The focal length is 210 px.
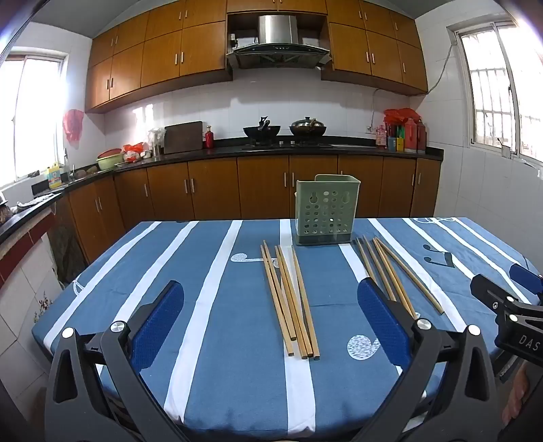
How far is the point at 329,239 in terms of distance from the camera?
0.451 metres

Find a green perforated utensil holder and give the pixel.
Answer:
[326,213]

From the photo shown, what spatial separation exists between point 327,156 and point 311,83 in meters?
0.927

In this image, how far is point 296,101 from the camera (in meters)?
1.809

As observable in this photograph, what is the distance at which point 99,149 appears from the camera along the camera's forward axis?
1.716m

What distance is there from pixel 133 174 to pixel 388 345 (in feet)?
6.098

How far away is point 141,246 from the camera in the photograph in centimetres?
44.8

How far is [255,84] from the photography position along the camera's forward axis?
1.730 meters

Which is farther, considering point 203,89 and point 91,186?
point 203,89

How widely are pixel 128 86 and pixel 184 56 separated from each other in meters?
0.603

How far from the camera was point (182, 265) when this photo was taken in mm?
386

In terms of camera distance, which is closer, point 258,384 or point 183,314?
point 258,384

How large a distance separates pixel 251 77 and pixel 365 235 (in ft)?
6.323

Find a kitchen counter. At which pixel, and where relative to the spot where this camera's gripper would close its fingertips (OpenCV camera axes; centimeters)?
(272, 153), offset (1.0, -51.8, 132.6)

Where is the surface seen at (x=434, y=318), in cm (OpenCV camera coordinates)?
(24.8, 14.8, 21.7)

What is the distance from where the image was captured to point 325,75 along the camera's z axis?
1.611 metres

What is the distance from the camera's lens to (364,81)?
158.5 centimetres

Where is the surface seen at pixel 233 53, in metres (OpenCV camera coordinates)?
(-0.292, -1.332, 1.261)
